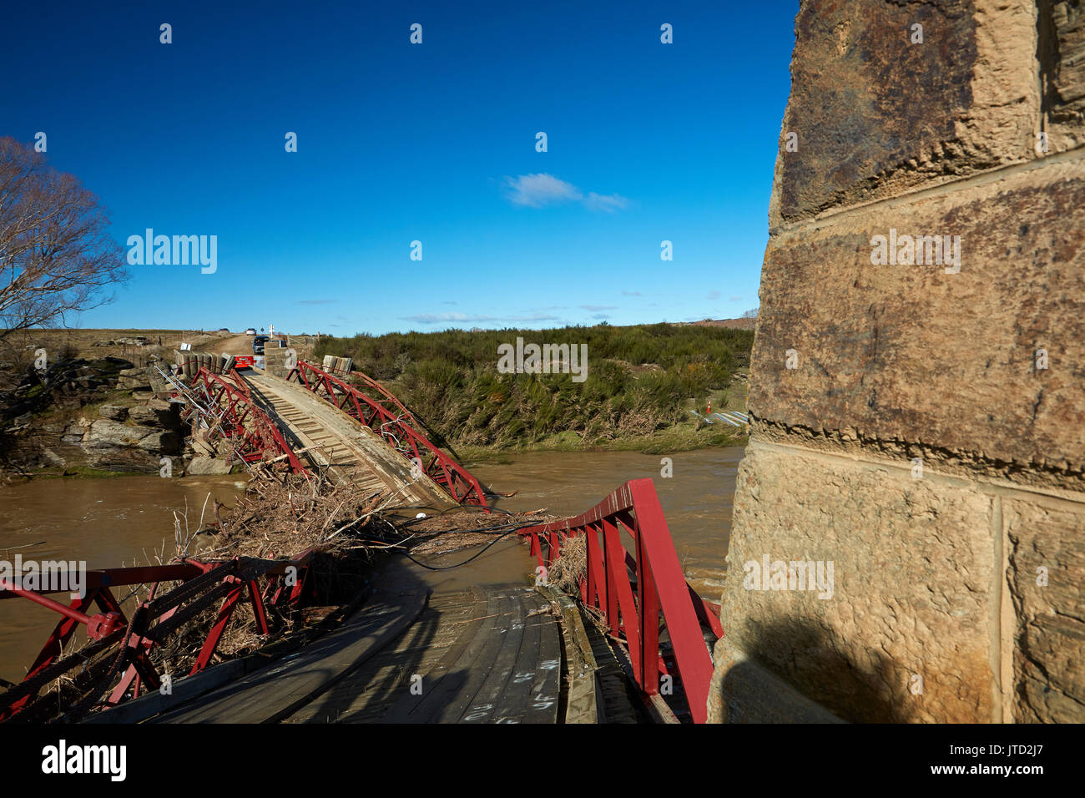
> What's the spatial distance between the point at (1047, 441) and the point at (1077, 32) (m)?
That's roughly 0.914 m.
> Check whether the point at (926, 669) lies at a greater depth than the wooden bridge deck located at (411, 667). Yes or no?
No.
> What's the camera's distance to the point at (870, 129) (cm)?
That's 174.6 cm.
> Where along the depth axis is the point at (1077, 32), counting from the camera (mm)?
It's 1490 mm away.
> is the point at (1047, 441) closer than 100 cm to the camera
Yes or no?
No.
